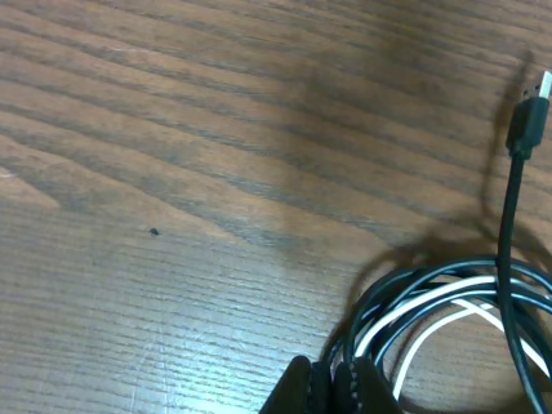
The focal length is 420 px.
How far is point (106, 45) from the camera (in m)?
0.171
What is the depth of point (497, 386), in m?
0.188
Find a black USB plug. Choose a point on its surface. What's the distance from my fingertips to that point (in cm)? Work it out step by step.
Where the fingertips would meet: pixel (329, 380), depth ≈ 9.5 cm
Black USB plug: pixel (526, 129), depth ≈ 15.8 cm
Forward = object depth − fingertip depth = 15.8 − 9.5 = 6.3 cm
Right of the fingertips ≈ 7.4 cm
Down from the fingertips ≈ -7.3 cm
Straight-line distance = √(forward² + right² + down²) = √(6.3² + 7.4² + (-7.3)²) = 12.2 cm
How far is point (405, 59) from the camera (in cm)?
17.7
